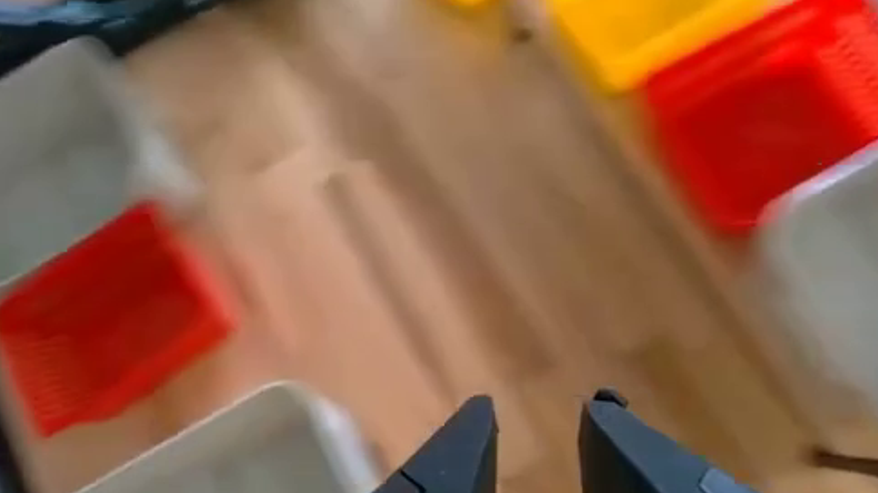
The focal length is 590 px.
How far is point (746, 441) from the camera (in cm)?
40.9
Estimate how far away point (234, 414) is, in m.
0.423
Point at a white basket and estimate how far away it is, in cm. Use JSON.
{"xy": [253, 479], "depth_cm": 44.3}
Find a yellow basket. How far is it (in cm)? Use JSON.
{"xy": [632, 29], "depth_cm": 44.1}
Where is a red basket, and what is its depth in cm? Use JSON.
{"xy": [113, 316], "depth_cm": 47.7}
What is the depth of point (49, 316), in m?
0.459
